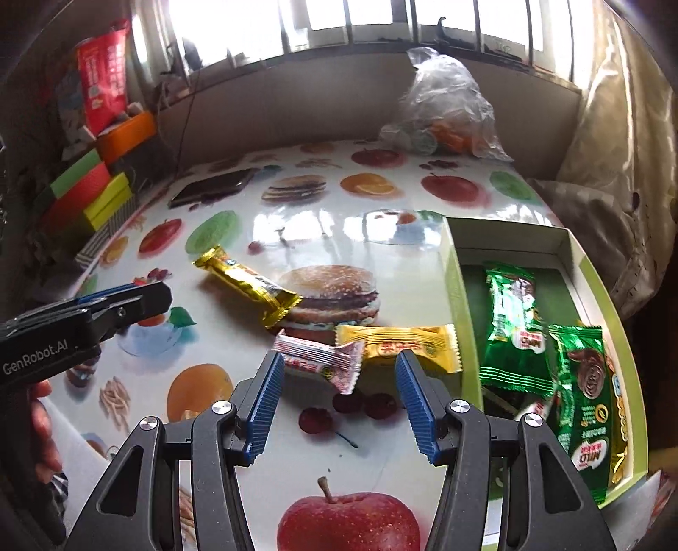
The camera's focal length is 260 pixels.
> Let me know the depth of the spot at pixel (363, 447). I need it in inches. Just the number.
5.3
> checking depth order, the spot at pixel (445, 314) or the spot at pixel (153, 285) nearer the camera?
spot at pixel (153, 285)
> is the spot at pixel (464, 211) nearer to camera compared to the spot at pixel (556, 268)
No.
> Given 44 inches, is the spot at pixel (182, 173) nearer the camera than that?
Yes.
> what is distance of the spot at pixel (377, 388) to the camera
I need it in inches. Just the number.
6.3
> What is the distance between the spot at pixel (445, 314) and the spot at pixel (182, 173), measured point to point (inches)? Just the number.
26.1
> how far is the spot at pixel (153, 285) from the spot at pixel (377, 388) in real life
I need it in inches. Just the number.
5.9
